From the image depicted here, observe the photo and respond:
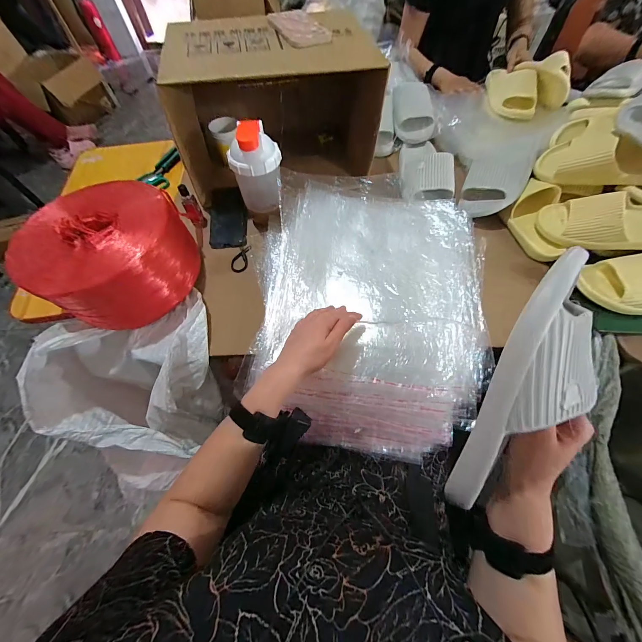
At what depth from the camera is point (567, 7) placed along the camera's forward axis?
1271 mm

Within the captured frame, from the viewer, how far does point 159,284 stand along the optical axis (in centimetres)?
48.9

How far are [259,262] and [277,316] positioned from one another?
6.09 inches

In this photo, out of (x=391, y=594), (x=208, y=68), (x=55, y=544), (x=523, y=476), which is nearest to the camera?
(x=391, y=594)

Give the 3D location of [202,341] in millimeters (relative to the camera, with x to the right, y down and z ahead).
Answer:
(-209, 37, 491)

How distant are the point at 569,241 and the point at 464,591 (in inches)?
25.14

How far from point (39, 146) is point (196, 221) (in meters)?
2.11

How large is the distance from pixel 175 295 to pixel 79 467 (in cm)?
97.3

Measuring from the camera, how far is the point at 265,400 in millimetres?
353

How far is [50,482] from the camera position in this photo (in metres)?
1.00

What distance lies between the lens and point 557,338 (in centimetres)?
20.5

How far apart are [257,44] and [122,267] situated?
1.638 ft

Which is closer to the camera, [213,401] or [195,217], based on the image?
[213,401]

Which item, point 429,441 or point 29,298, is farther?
point 29,298

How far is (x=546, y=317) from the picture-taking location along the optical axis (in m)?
0.20

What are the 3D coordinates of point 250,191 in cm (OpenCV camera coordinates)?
(-14.1, -25.9, 55.9)

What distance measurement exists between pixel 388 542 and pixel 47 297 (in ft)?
1.90

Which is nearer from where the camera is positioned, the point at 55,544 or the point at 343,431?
the point at 343,431

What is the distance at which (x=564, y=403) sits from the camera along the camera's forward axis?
216mm

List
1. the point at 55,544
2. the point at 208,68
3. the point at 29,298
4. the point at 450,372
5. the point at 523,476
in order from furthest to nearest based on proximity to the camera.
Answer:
the point at 55,544
the point at 29,298
the point at 208,68
the point at 450,372
the point at 523,476

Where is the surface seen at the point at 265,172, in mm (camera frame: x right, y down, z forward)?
(-103, -274, 515)

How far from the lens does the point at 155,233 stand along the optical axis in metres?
0.46

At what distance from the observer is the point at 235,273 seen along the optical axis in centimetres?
57.8
